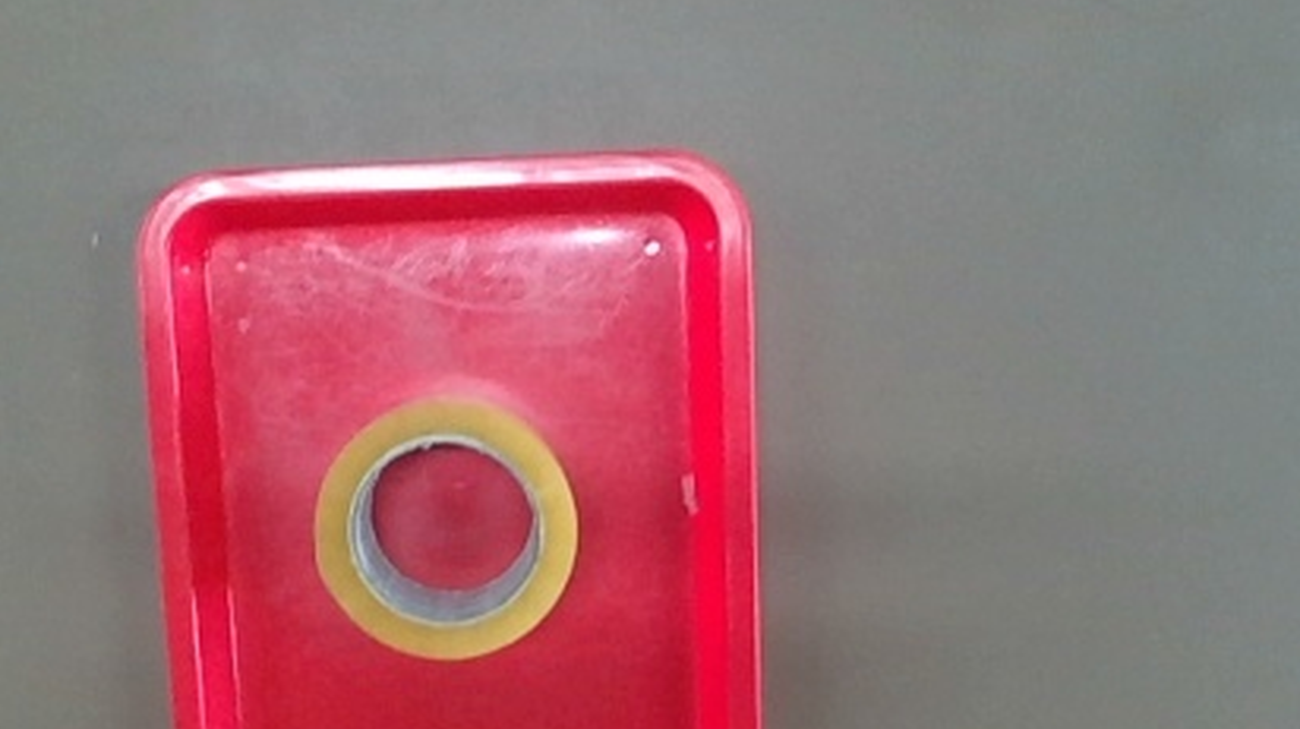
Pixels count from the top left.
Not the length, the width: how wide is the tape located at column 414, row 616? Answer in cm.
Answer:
11.0 cm
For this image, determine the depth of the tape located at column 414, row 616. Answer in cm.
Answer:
52.4 cm
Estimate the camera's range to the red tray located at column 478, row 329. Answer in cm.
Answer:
56.1 cm
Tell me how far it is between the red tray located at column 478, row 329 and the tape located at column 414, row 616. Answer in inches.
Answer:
5.3 in
